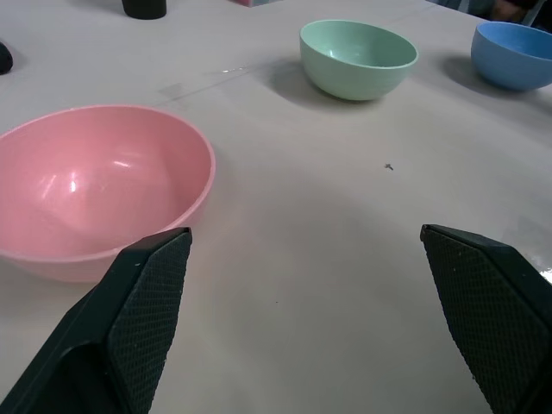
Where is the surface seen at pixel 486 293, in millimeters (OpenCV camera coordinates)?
(45, 18, 72)

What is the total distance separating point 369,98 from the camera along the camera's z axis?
37.9cm

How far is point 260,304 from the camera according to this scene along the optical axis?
0.211 metres

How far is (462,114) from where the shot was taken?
40.7 cm

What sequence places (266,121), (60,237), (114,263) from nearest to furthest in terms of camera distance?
(114,263) → (60,237) → (266,121)

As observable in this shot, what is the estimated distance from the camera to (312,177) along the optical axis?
0.300m

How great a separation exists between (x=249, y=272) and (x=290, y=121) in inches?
7.48

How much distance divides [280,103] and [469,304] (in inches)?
13.16

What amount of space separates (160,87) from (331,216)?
9.92 inches

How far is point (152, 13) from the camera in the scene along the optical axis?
1.678 ft

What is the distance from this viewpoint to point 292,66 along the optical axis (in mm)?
443

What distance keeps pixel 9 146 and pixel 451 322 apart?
0.274 meters

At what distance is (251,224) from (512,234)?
0.705 feet

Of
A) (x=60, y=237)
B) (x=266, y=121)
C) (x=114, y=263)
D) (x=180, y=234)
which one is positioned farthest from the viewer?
(x=266, y=121)

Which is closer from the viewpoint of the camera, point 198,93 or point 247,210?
point 247,210

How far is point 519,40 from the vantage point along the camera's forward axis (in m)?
0.483

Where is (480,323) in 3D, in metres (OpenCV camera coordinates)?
(0.045, 0.025, 0.074)

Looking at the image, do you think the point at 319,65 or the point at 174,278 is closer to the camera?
the point at 174,278

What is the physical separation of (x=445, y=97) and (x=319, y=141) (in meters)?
0.213

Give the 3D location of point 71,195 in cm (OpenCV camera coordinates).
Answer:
(-15.2, -1.1, 25.0)

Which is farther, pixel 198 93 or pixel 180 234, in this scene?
pixel 198 93

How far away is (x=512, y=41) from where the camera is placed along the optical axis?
1.605ft

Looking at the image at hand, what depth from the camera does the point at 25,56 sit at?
40.2cm
